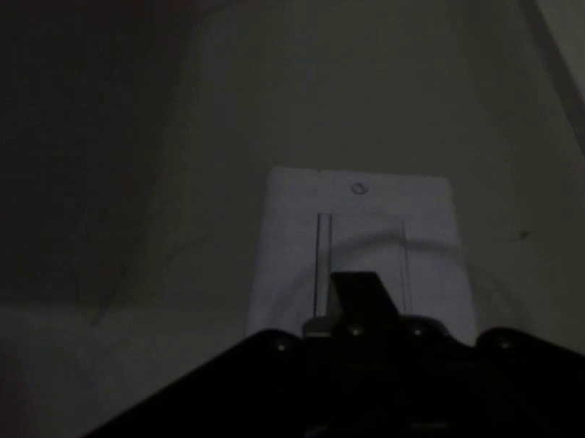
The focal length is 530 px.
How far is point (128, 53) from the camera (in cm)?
30.1
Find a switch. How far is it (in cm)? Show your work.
Position in the image: (296, 223)
Edge pixels: (258, 250), (465, 258)
Size in the image = sqrt((465 - 258)**2 + (258 - 250)**2) = 207 px
Physical size ~ 8.2 cm
Distance = focal length * physical size / size in the image = 530 * 8.2 / 207 = 21.0 cm
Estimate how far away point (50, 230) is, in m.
0.21
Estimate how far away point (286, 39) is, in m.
0.32
